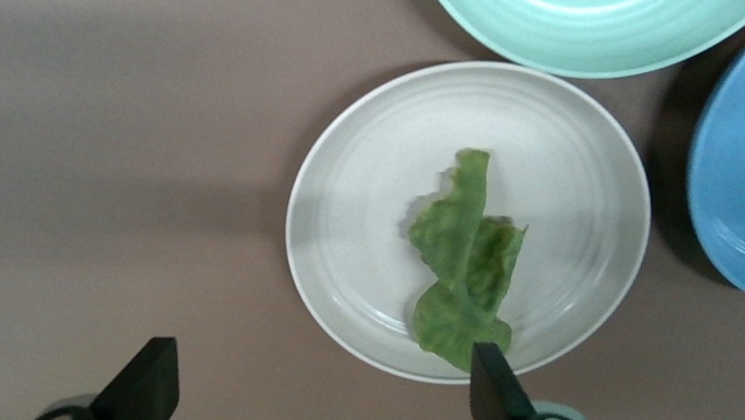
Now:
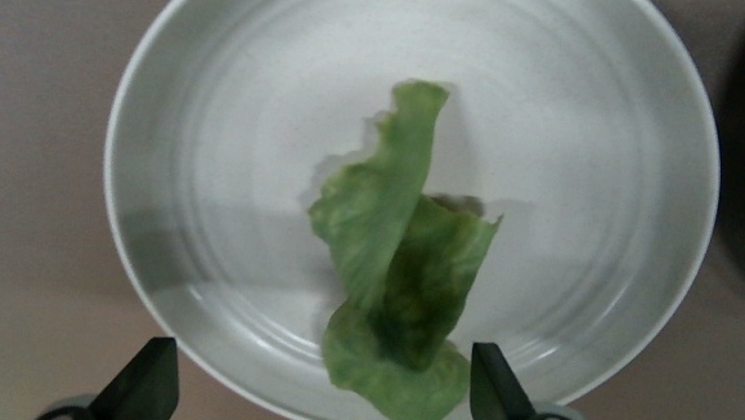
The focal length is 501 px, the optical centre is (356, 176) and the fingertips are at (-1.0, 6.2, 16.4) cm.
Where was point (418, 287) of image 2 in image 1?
[482, 270]
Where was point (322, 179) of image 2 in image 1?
[415, 211]
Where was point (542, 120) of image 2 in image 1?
[545, 167]
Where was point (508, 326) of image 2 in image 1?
[539, 292]
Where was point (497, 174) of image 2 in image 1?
[520, 201]
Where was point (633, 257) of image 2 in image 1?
[607, 246]
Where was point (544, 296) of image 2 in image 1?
[559, 273]
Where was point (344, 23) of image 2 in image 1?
[426, 118]
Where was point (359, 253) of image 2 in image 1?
[447, 252]
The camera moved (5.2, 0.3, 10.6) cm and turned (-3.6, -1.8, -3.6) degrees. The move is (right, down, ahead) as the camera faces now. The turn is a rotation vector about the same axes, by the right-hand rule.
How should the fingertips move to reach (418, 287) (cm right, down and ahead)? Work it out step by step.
Match in image 1: (482, 270)
Lens distortion: small
Corrected for the turn = (482, 270) rotated by (3.6, 1.8, 3.6) degrees = (492, 247)
Shift in x = 492 - 418 = 74 px
Pixels from centre = 492 - 356 = 136 px
Depth = (focal length * move right - pixels from centre * move ahead) / shift = (501 * 5.2 - 136 * 10.6) / 74 = (2605.2 - 1441.6) / 74 = 1163.6 / 74 = 15.7 cm
Right of the camera = (x - centre x) * depth / focal length = (418 - 356) * 15.7 / 501 = 1.9 cm
Down from the camera = (y - centre y) * depth / focal length = (287 - 176) * 15.7 / 501 = 3.5 cm
Offset = (right, down, depth) - fingertips = (1.9, 3.5, 15.7) - (-1.0, 6.2, 16.4) = (2.9, -2.7, -0.7) cm
Is that point where the fingertips would close? no
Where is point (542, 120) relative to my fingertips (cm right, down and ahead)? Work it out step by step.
Match in image 1: (545, 167)
Lens distortion: small
Corrected for the turn = (545, 167) rotated by (3.6, 1.8, 3.6) degrees = (565, 148)
Shift in y = 148 - 120 = 28 px
Pixels from centre = 148 - 176 = -28 px
Depth = (focal length * move down - pixels from centre * move ahead) / shift = (501 * 0.3 - (-28) * 10.6) / 28 = (150.3 - (-296.8)) / 28 = 447.1 / 28 = 16.0 cm
Right of the camera = (x - centre x) * depth / focal length = (542 - 356) * 16.0 / 501 = 5.9 cm
Down from the camera = (y - centre y) * depth / focal length = (120 - 176) * 16.0 / 501 = -1.8 cm
Offset = (right, down, depth) - fingertips = (5.9, -1.8, 16.0) - (-1.0, 6.2, 16.4) = (6.9, -8.0, -0.4) cm
Is that point where the fingertips would close? no
